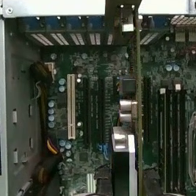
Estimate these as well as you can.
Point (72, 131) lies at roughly 38 cm from the camera.
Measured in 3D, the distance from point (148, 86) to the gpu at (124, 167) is 27 cm.
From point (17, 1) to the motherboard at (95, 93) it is 18 cm.
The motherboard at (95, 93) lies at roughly 39 cm from the camera.
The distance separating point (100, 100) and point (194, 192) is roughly 18 cm.
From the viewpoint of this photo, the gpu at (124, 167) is 13 cm away.
